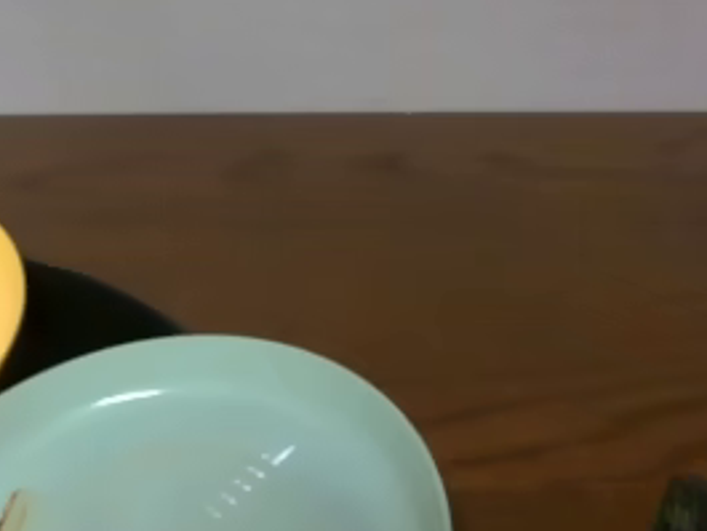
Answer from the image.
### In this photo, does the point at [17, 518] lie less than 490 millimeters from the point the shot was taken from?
Yes

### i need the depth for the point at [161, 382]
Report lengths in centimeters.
Somewhere near 31.6 centimeters.

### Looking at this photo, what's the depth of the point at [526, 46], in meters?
Its depth is about 0.633 meters.

